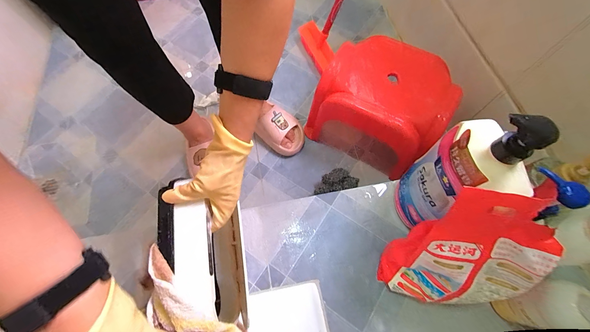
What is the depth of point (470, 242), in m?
0.313
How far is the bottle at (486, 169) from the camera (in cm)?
40.1
